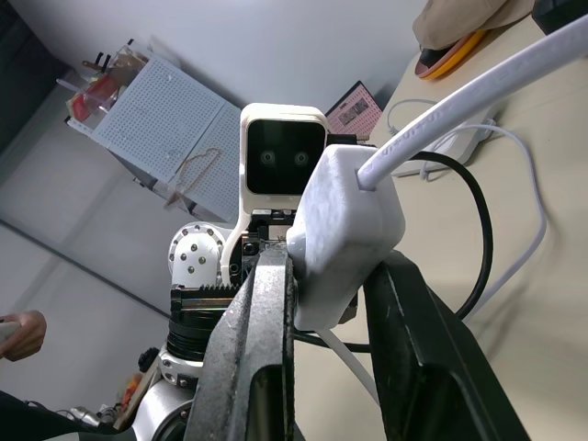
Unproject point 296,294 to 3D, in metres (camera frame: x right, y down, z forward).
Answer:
(0.002, 0.020, 0.099)

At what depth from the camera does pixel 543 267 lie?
0.25 metres

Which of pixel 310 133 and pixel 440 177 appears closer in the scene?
pixel 310 133

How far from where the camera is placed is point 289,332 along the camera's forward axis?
0.07 m

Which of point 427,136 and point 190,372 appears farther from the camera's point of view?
point 190,372

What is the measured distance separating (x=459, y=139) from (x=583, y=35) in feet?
1.23

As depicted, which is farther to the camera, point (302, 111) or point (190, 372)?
point (190, 372)

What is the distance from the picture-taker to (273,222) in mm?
186

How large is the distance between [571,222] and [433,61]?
486mm

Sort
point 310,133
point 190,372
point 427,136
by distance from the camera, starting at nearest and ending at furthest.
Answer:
1. point 427,136
2. point 310,133
3. point 190,372

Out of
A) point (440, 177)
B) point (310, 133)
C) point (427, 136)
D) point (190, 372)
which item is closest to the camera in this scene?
point (427, 136)

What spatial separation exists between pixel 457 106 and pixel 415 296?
36 millimetres

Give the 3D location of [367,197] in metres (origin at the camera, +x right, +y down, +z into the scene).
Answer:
(0.016, -0.005, 0.074)

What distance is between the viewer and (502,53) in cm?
47.6

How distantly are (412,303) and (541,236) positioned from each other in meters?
0.25

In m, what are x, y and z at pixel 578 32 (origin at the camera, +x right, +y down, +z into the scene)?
(0.044, -0.028, 0.054)

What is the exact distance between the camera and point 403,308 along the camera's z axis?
0.222ft

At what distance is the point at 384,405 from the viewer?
7.4 centimetres

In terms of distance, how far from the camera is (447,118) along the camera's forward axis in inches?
2.53

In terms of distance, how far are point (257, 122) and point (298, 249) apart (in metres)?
0.10

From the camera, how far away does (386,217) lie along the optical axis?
0.242 feet

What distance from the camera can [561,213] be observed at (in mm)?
257

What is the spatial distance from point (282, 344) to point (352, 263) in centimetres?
2.7
